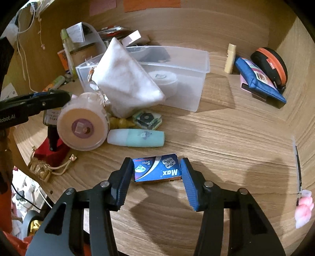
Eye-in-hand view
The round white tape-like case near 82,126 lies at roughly 123 mm from the camera.
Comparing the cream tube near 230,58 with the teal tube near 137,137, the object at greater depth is the cream tube.
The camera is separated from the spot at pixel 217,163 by 127 mm.
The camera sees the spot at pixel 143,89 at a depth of 150 mm.
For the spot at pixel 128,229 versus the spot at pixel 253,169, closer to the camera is the spot at pixel 128,229.
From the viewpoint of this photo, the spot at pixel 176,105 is 192 mm away.
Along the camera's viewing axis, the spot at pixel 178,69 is 141 mm out.
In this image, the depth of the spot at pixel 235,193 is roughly 62 mm.
